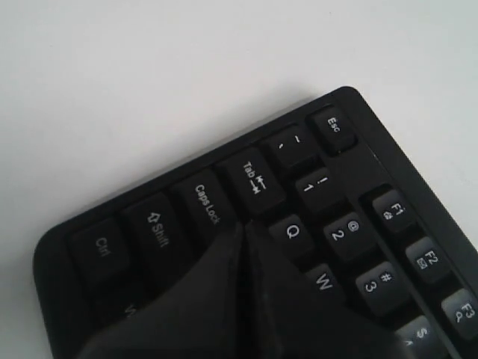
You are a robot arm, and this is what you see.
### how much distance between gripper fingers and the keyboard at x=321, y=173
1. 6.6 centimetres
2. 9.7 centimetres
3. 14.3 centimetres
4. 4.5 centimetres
4

